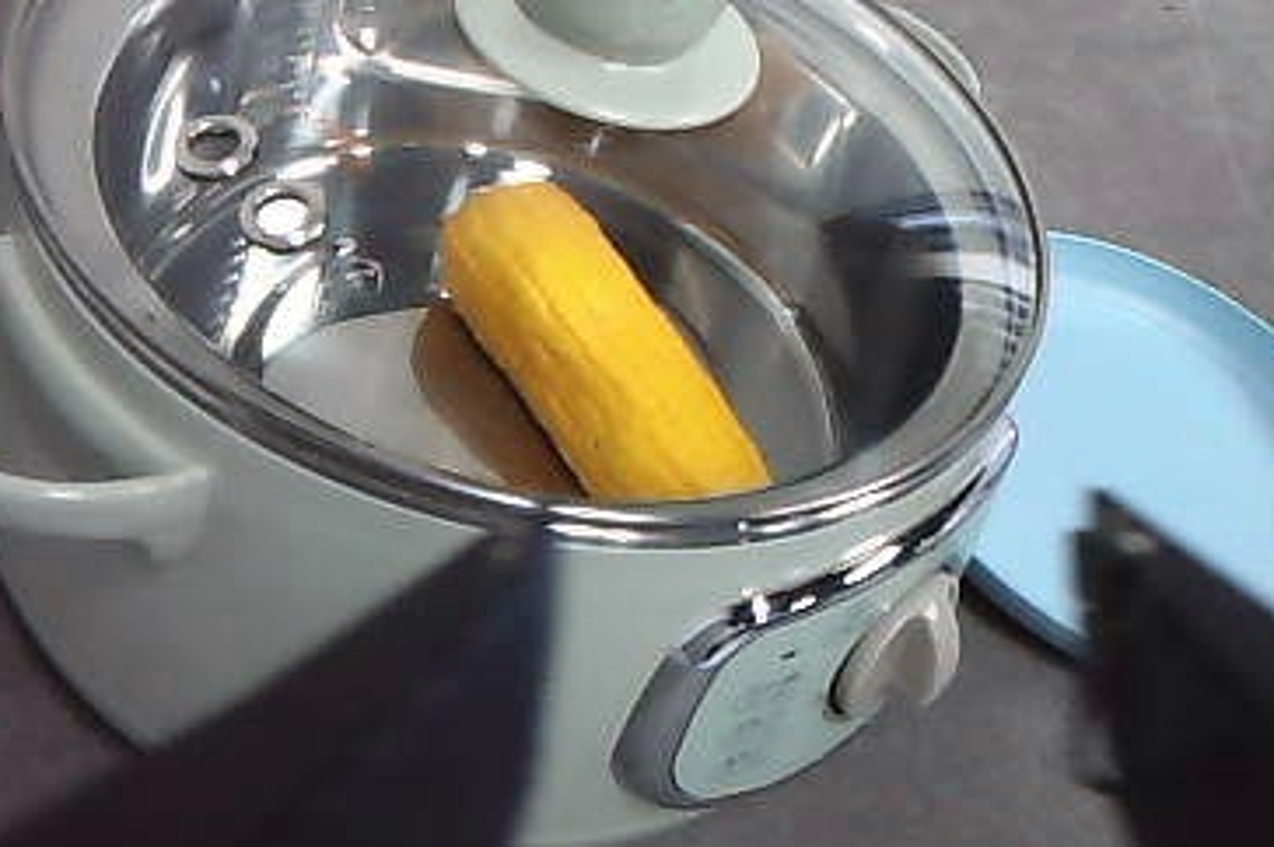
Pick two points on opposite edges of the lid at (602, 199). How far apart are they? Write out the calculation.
Physical span ≈ 24.0 cm
Endpoints: (0, 107), (1041, 267)
Apparent span = √((1041 - 0)² + (267 - 107)²) = 1053 px
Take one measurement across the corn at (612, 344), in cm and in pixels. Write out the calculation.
Physical span ≈ 4.1 cm
Endpoints: (529, 405), (659, 310)
Apparent span = √((659 - 529)² + (405 - 310)²) = 161 px
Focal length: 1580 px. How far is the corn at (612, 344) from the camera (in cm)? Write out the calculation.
Distance = focal length · physical span / apparent span = 1580 · 4.1 / 161 = 40.2 cm
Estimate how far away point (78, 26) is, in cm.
34.2
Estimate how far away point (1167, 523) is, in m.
0.534
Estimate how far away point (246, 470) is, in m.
0.286
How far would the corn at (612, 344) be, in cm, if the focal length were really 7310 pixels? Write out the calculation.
Distance = focal length · physical span / apparent span = 7310 · 4.1 / 161 = 186.2 cm
